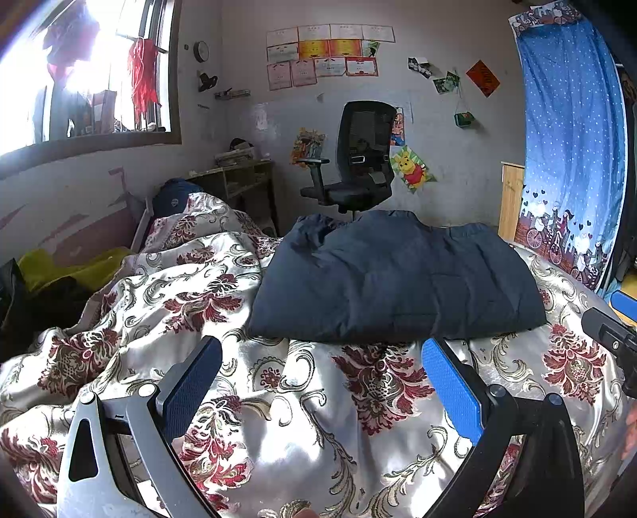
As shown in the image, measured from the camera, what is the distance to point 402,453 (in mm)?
208

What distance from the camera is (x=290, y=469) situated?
150 millimetres

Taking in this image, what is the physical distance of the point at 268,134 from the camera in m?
1.858

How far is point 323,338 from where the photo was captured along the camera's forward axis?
32.0 centimetres

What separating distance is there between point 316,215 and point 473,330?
377 millimetres

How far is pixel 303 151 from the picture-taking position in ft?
6.335

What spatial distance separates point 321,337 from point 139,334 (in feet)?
0.993

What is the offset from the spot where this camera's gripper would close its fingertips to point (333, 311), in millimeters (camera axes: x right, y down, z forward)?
(18, 23, 190)

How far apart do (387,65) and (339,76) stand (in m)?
0.460

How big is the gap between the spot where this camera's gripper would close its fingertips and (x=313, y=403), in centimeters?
14.8

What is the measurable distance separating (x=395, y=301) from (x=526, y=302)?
264mm

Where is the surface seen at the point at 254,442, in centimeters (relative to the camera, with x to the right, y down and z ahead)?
(-5.9, 15.7, 17.2)

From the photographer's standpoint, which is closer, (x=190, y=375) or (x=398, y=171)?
(x=190, y=375)

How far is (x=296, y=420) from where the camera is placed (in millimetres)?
209

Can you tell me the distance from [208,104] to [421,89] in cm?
180.7

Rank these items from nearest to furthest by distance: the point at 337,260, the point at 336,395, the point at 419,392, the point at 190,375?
the point at 190,375 < the point at 336,395 < the point at 419,392 < the point at 337,260

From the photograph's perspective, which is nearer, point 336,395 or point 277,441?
point 277,441

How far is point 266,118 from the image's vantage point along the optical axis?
1.793 metres

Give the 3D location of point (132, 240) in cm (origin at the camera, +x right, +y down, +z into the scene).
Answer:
(-79.9, -11.5, 80.5)

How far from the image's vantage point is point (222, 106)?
5.449 feet

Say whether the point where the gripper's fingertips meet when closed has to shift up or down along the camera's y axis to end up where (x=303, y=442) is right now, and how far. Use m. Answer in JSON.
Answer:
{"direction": "down", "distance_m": 0.124}

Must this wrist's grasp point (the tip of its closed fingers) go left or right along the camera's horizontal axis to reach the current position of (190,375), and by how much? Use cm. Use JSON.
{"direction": "left", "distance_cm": 4.9}

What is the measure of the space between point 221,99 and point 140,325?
2096mm

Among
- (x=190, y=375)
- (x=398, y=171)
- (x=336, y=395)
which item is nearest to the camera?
(x=190, y=375)

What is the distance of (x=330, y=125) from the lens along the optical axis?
1.825 metres

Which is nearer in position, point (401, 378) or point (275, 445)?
point (275, 445)

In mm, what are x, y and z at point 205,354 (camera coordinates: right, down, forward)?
(-49, 37, 90)
